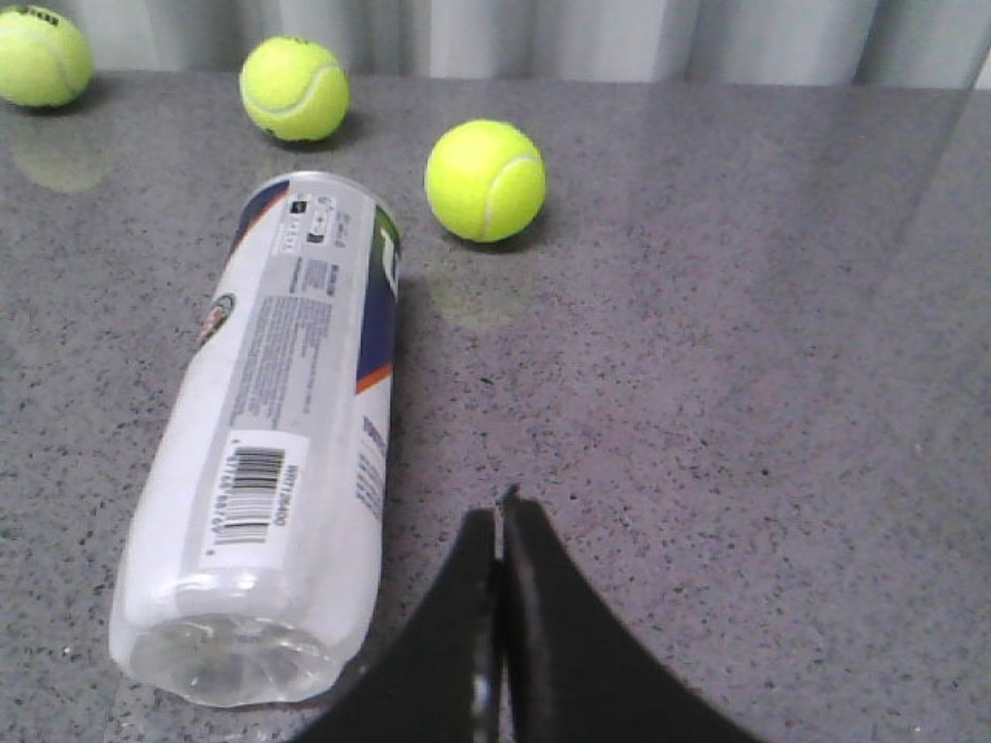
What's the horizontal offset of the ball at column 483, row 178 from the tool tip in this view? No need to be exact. left 9 millimetres
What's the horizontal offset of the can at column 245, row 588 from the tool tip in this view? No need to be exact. left 67 millimetres
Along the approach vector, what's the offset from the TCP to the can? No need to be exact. 66 millimetres
